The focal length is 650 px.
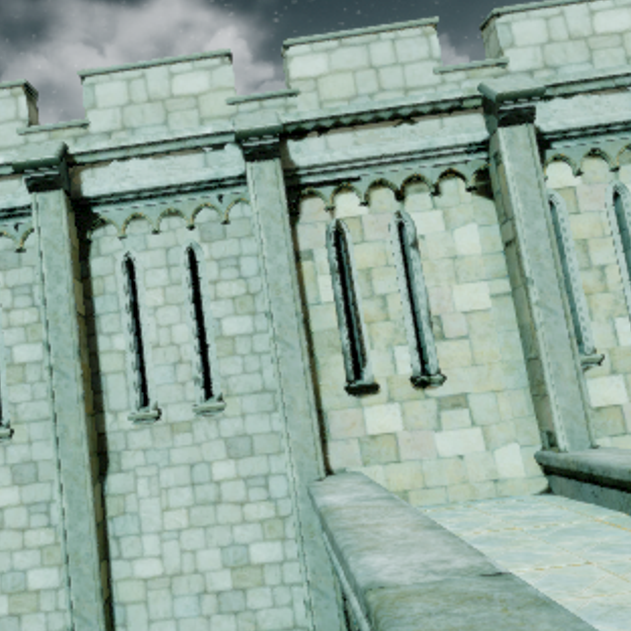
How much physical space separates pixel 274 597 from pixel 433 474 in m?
2.83

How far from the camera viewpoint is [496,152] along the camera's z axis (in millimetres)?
9917

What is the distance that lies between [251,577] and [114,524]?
2094 mm

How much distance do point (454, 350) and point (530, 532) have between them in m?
3.15

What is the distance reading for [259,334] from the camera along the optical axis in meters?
9.62

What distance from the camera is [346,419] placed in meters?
9.56

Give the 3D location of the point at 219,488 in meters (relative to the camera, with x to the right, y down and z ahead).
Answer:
(-1.42, 2.49, 9.21)

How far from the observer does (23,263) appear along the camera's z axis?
948 centimetres

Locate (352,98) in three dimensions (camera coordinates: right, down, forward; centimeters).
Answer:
(51, -330, 1003)

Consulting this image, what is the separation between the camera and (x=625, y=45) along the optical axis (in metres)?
10.5

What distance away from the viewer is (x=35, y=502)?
8.96 meters

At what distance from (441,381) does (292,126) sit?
4365mm

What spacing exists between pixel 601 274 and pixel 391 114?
12.7 ft

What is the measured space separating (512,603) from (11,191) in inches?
354

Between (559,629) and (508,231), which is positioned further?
(508,231)

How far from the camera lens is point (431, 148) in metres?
9.98

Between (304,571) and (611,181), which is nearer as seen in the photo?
(304,571)

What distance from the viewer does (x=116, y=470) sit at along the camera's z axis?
9.14 metres

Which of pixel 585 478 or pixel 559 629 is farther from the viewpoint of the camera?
pixel 585 478

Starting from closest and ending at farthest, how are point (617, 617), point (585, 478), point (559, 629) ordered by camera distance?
point (559, 629)
point (617, 617)
point (585, 478)

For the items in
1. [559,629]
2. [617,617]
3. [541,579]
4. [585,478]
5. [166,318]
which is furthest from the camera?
[166,318]

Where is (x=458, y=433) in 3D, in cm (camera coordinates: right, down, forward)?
(198, 170, 964)

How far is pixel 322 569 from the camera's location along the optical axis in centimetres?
868
